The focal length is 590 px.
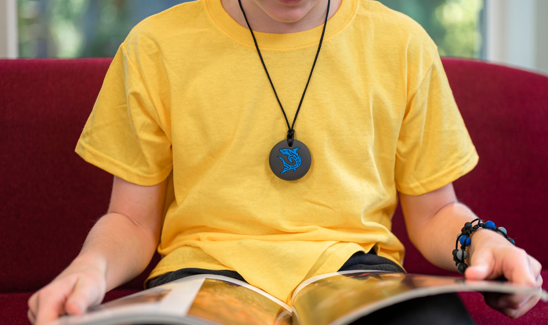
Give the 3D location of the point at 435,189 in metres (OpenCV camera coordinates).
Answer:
(0.23, 0.04, 0.84)

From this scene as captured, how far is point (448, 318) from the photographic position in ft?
1.93

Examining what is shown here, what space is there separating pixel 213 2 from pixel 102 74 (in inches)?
14.2

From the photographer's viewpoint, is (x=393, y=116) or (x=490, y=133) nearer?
(x=393, y=116)

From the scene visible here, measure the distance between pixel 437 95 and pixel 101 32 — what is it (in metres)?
1.65

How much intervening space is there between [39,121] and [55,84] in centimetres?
8

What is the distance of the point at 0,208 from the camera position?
1086 millimetres

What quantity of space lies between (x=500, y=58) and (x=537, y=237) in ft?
3.48

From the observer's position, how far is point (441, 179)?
831 millimetres

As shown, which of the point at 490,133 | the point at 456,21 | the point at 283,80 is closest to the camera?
the point at 283,80

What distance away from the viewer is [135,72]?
815 mm

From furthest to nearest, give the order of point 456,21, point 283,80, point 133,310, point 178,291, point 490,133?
point 456,21
point 490,133
point 283,80
point 178,291
point 133,310

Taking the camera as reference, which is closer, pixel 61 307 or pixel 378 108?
pixel 61 307

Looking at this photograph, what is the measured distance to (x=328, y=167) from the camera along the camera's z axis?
79 cm

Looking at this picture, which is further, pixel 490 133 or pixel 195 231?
pixel 490 133

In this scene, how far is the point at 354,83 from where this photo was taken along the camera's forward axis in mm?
819

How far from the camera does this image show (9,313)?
3.09 feet

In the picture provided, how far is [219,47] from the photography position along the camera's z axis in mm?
830

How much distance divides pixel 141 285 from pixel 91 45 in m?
1.33

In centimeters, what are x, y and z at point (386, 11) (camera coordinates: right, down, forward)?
(17, -23, 88)

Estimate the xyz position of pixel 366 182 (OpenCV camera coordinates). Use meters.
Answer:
(0.13, 0.03, 0.82)

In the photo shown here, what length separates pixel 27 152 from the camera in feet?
3.60

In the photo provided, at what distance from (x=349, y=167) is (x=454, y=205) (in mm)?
167
